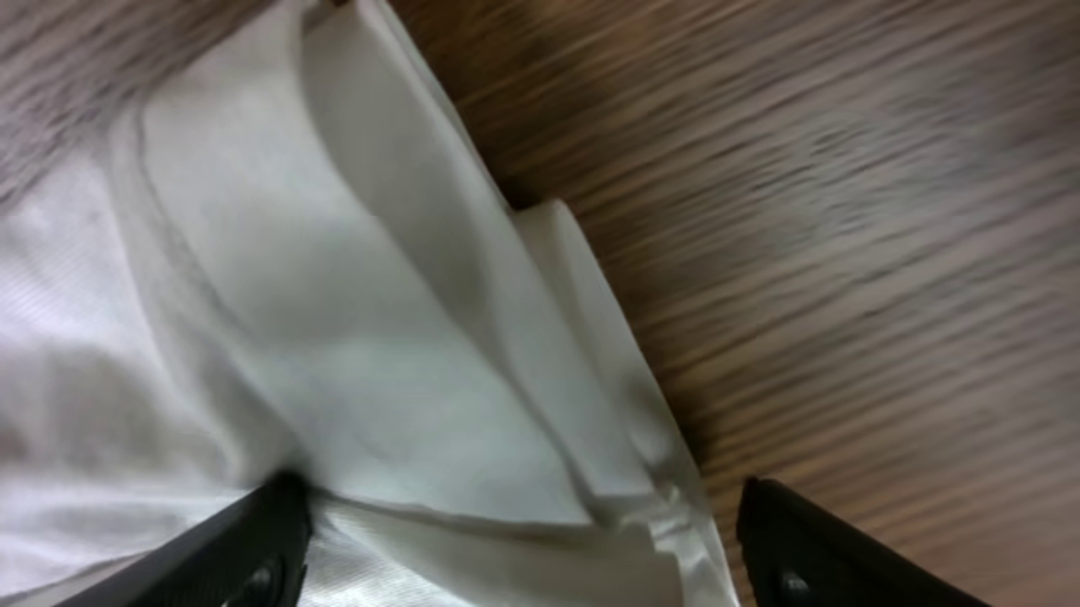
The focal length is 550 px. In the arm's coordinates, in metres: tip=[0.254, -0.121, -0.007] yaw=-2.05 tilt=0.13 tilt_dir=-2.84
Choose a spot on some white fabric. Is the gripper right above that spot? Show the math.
White fabric: at (291, 304)
Where the gripper would land: (533, 502)
Error right in the image ≈ -0.034 m
Error up in the image ≈ 0.040 m
Image right, in the arm's axes = (cos(yaw), sin(yaw)) = (cos(-2.05), sin(-2.05)) = (-0.461, -0.887)
Image up, in the arm's axes = (-sin(yaw), cos(yaw)) = (0.887, -0.461)
Move = error right * image right + error up * image up = -0.034 * (-0.461, -0.887) + 0.040 * (0.887, -0.461) = (0.051, 0.012) m
Target = tip + move = (0.254, -0.121) + (0.051, 0.012) = (0.305, -0.109) m
Distance to move = sqrt(0.051^2 + 0.012^2) = 0.052 m
Lined up (within 0.02 m)? 0.052 >= 0.02, so no
